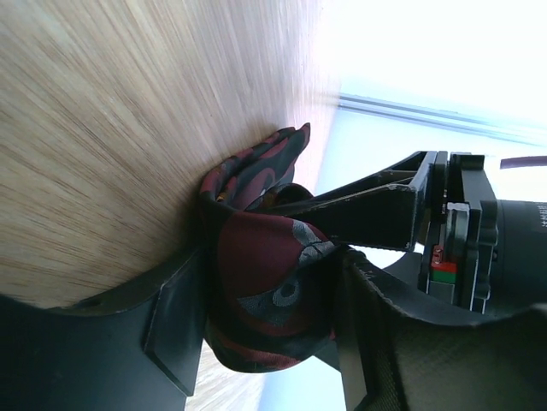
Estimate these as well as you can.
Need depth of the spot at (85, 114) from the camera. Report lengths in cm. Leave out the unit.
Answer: 6.8
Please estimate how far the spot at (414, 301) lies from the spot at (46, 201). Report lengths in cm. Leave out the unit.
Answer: 8.3
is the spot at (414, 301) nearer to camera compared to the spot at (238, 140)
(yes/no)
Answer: Yes
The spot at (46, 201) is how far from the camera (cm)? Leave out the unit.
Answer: 6.4
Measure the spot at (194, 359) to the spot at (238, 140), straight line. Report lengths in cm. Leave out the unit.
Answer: 9.9
